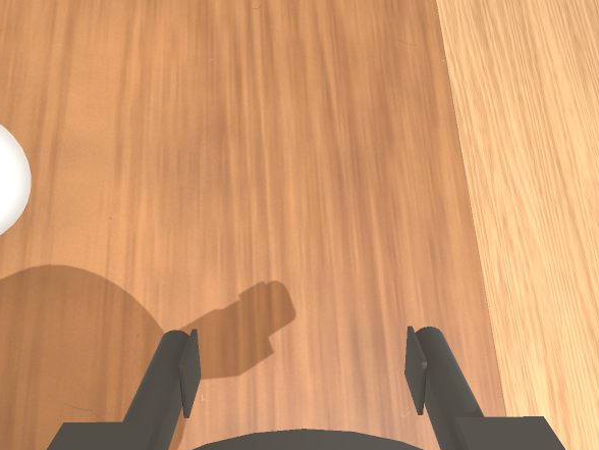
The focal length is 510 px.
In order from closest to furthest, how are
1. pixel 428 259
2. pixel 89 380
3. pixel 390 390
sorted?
1. pixel 89 380
2. pixel 390 390
3. pixel 428 259

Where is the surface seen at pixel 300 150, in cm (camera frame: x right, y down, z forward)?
(0.0, -3.6, 25.1)

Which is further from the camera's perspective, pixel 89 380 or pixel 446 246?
pixel 446 246

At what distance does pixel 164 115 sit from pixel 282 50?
0.073 metres

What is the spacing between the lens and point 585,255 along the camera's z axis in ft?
3.409

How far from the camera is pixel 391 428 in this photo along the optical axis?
0.218 meters

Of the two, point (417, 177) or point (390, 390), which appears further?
point (417, 177)

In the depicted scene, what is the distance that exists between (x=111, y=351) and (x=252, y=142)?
112 millimetres

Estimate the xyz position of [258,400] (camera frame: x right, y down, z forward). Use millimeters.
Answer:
(-17, 72, 210)

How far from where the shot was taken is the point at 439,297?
0.243 metres

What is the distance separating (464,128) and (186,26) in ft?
2.996

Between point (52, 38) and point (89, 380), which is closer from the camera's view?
point (89, 380)

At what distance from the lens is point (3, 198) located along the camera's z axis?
0.586 ft

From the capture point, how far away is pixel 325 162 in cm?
25.2

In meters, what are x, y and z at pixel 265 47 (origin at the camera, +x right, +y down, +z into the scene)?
(-0.018, -0.092, 0.266)

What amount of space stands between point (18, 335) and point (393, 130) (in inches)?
7.68

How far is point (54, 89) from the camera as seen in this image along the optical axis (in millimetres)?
233

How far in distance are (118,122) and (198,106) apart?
0.037 m

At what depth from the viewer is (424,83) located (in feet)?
0.926

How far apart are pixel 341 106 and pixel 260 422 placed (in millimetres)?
157

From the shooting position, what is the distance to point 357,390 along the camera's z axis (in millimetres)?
220

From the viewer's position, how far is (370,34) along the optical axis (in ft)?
0.934

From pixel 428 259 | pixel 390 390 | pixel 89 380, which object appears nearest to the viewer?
pixel 89 380
